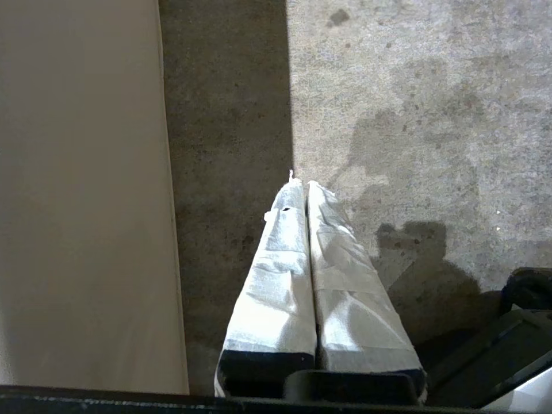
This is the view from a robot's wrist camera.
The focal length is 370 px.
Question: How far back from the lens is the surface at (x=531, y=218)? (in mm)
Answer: 517 millimetres

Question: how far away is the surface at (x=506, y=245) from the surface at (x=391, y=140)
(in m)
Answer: 0.220 metres

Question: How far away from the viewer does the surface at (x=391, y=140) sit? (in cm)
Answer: 51.2 centimetres

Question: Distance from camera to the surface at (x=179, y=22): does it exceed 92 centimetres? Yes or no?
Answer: no

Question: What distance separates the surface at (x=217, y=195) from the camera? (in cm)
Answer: 53.0 centimetres

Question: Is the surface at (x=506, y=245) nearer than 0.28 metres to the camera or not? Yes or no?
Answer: no

